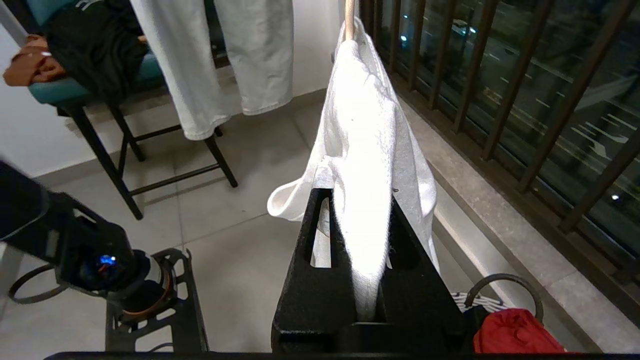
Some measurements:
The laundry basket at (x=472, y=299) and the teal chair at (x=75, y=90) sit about 1.151 m from each other.
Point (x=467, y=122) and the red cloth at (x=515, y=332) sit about 0.578 m from each other.
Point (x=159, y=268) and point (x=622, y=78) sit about 0.796 m from each other.
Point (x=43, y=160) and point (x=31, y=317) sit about 0.694 m from each other.
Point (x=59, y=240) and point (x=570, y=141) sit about 0.852 m from each other.
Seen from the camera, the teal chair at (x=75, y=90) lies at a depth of 0.922 m.
